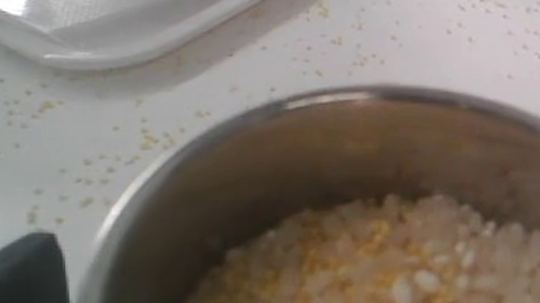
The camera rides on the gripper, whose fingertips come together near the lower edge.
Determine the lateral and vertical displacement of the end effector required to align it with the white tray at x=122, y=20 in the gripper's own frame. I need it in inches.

left 3.3 / up 0.4

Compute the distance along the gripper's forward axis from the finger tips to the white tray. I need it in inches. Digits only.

6.3

